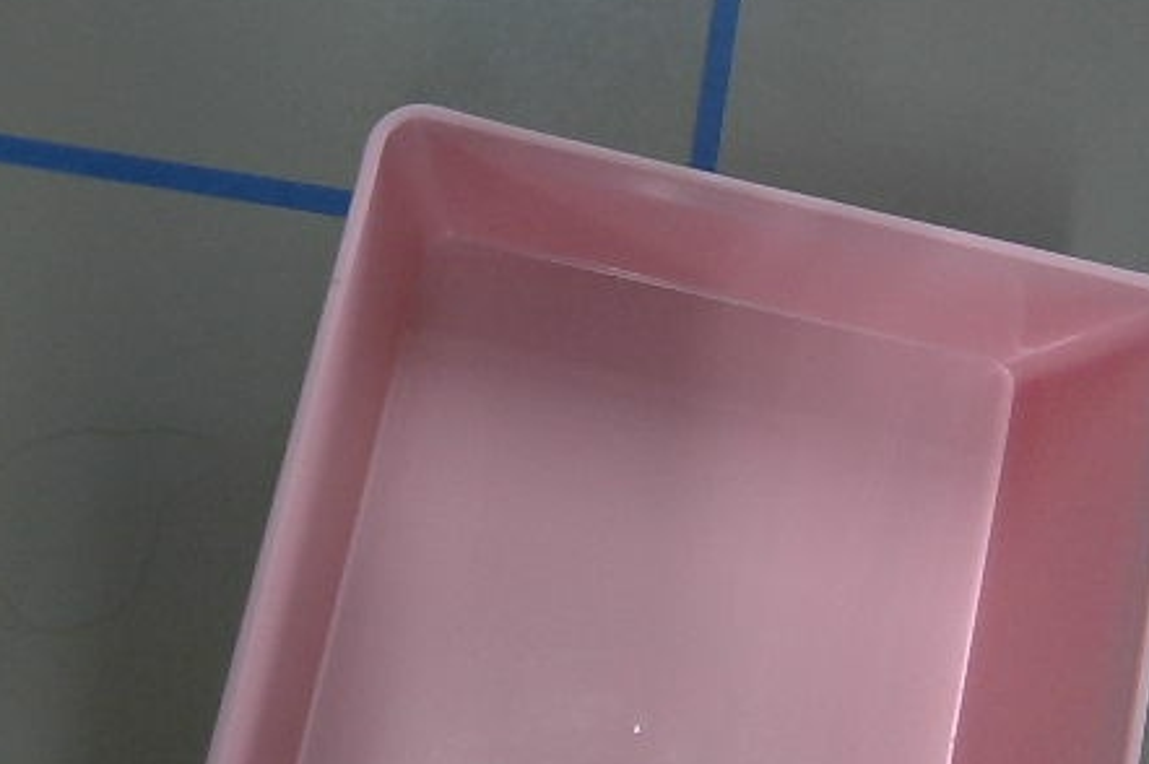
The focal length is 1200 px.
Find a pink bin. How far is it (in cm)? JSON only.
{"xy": [752, 500], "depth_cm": 43.2}
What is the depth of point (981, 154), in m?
0.455
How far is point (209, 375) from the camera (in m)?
0.423
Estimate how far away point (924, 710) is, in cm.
42.9
